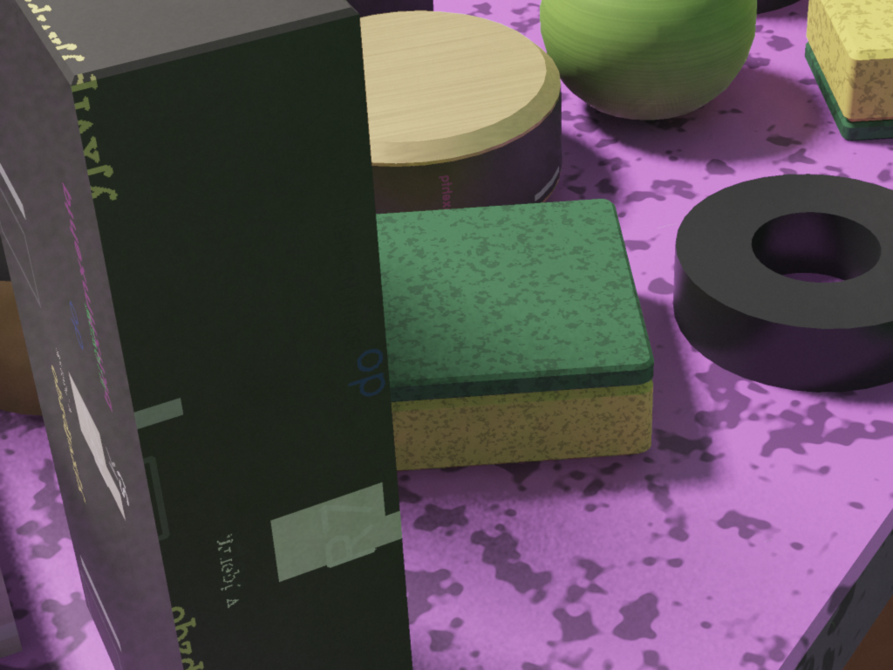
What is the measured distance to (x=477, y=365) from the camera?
0.394 meters

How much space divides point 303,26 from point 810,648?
20.1cm

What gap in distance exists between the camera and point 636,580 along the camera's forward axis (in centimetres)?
37.5

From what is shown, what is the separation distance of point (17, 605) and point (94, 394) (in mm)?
129

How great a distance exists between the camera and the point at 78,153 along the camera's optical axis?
21.4cm

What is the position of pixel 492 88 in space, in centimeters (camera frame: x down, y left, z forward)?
(-6.7, -1.3, 48.1)

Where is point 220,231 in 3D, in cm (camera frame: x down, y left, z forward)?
(-1.3, 2.9, 22.5)

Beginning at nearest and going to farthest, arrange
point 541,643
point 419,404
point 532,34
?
point 541,643 → point 419,404 → point 532,34

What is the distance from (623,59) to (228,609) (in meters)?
0.279

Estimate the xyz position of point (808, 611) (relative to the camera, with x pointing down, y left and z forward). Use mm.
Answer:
(58, -75, 366)

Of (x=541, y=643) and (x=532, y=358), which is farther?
(x=532, y=358)

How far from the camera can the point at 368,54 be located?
0.500 meters

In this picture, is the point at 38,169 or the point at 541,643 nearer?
the point at 38,169

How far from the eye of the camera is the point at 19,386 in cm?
42.6

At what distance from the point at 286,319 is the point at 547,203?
217 millimetres

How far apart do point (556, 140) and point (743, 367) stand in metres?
0.097

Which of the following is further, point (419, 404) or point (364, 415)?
point (419, 404)

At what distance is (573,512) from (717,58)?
6.66 inches

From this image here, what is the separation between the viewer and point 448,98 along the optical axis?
47.8 cm

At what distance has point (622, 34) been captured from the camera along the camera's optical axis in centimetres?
49.6

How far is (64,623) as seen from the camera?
1.223ft

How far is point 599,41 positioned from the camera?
500mm

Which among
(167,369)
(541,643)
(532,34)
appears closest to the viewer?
(167,369)
